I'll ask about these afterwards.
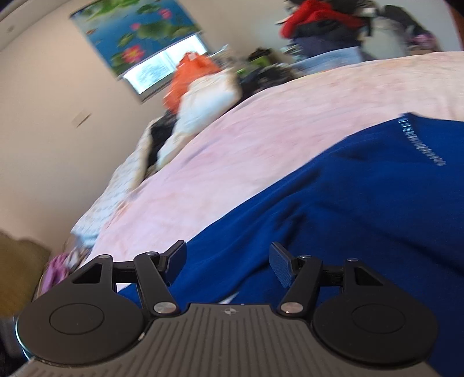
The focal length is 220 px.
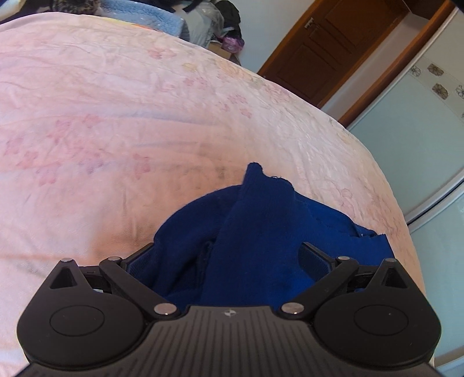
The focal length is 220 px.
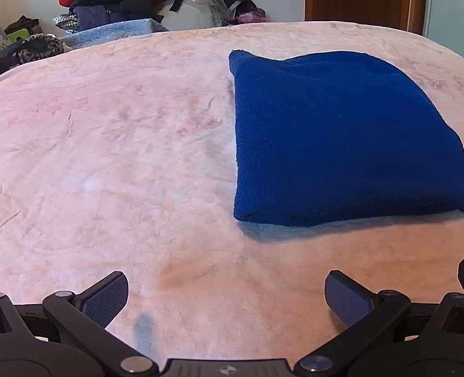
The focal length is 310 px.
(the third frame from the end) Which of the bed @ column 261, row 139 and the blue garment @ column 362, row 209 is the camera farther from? Of the bed @ column 261, row 139 and the blue garment @ column 362, row 209, the one farther from the camera is the bed.
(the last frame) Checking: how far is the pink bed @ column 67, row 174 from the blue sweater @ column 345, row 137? The blue sweater @ column 345, row 137 lies at a distance from the pink bed @ column 67, row 174 of about 246 mm.
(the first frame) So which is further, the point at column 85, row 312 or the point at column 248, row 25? For the point at column 85, row 312 versus the point at column 248, row 25, the deeper object is the point at column 248, row 25.
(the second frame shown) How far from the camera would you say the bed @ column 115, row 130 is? The picture puts the bed @ column 115, row 130 at a depth of 179 mm.
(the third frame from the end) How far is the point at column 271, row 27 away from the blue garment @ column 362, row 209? Straight-line distance, the point at column 271, row 27 to the blue garment @ column 362, row 209: 2784 mm.
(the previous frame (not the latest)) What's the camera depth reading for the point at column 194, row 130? The distance between the lens and the point at column 194, row 130 is 239 mm.
